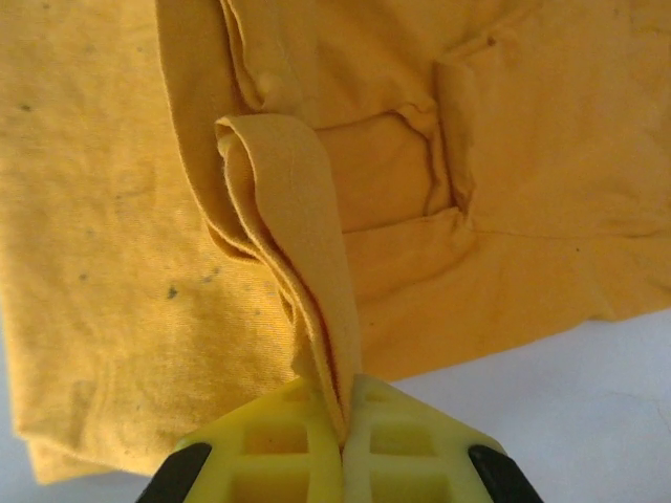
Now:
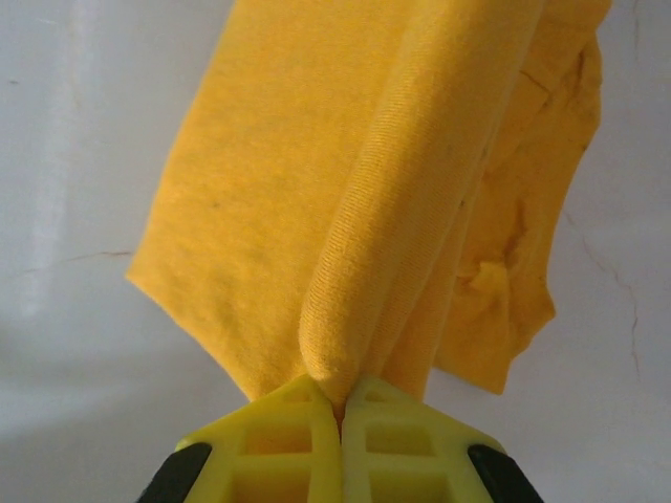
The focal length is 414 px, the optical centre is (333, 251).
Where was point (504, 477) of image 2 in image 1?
on the gripper
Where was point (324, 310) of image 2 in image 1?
moved
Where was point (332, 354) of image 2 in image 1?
moved
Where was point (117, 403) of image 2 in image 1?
out of view
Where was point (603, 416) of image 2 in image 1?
[543, 370]
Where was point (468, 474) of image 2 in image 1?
on the gripper
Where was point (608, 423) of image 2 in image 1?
[551, 375]
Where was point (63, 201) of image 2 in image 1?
out of view
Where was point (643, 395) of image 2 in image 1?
[577, 331]
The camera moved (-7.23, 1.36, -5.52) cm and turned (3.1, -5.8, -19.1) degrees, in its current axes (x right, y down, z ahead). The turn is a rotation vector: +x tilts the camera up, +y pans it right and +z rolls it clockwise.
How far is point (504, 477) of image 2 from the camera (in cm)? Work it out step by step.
In image 1: it moves with the camera, so can't triangulate
Estimated depth ≈ 5.7 cm
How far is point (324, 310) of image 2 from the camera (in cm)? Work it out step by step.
In image 1: it moved, so can't triangulate
Estimated depth ≈ 8.4 cm
